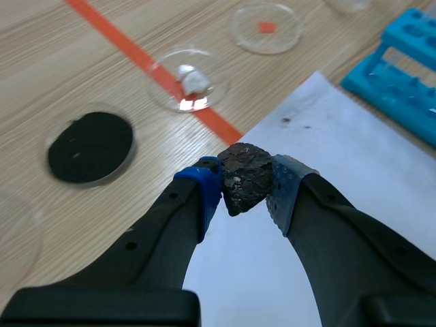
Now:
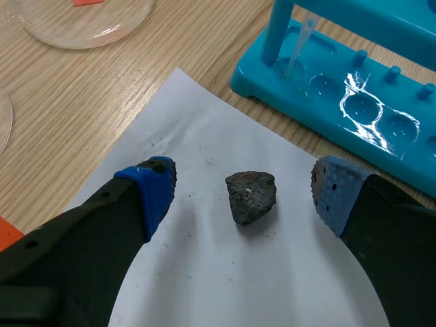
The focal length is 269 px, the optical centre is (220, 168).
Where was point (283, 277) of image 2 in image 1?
[360, 173]
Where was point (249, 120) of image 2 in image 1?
[350, 102]
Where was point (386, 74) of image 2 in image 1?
[429, 91]
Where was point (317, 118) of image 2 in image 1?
[388, 105]
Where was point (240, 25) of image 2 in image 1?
[347, 55]
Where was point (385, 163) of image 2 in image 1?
[421, 132]
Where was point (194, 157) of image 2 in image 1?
[320, 113]
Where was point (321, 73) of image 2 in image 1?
[393, 85]
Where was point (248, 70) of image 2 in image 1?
[353, 77]
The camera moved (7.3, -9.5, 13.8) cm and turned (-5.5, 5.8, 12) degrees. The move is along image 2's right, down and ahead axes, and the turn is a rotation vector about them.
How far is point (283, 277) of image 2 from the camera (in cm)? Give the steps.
In image 1: (360, 173)
Lens distortion: small
Corrected for the turn = (360, 173) rotated by (5.5, -5.8, -12) degrees = (324, 122)
Shift in y = 122 - 277 = -155 px
Pixels from centre = 122 - 168 = -46 px
Depth = (focal length * move down - pixels from centre * move ahead) / shift = (269 * (-9.5) - (-46) * 13.8) / (-155) = (-2555.5 - (-634.8)) / (-155) = -1920.7 / (-155) = 12.4 cm
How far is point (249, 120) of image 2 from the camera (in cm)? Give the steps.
In image 1: (350, 102)
Lens distortion: small
Corrected for the turn = (350, 102) rotated by (5.5, -5.8, -12) degrees = (303, 54)
Shift in y = 54 - 120 = -66 px
Pixels from centre = 54 - 168 = -114 px
Depth = (focal length * move down - pixels from centre * move ahead) / shift = (269 * (-9.5) - (-114) * 13.8) / (-66) = (-2555.5 - (-1573.2)) / (-66) = -982.3 / (-66) = 14.9 cm
